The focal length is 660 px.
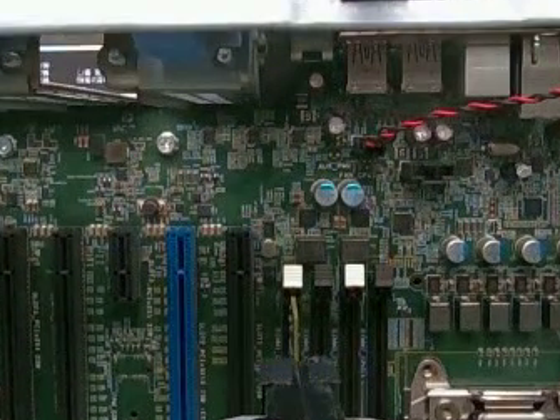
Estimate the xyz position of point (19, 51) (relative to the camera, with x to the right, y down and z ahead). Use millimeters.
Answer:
(-49, -30, 121)

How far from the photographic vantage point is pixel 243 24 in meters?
0.082

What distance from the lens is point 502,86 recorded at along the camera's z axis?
0.665 ft

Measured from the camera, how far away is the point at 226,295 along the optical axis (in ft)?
0.781

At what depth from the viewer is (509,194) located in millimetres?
235

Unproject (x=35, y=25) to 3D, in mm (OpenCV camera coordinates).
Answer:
(-31, -24, 81)

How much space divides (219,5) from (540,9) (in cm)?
4.0

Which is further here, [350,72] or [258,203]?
[258,203]

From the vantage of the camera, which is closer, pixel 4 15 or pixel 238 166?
pixel 4 15

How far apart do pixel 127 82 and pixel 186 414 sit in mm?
149

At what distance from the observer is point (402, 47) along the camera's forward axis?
21.3cm

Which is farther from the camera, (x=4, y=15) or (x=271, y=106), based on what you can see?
(x=271, y=106)

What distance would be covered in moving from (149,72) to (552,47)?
0.135 m

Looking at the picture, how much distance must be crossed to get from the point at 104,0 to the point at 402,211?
0.558 feet

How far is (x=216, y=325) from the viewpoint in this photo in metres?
0.240

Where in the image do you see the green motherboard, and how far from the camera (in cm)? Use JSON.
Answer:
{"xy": [221, 198], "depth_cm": 23.4}

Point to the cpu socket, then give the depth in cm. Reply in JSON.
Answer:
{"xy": [504, 405], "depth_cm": 24.1}

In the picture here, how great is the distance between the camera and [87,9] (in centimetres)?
8.1

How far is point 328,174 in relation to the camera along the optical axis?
233mm
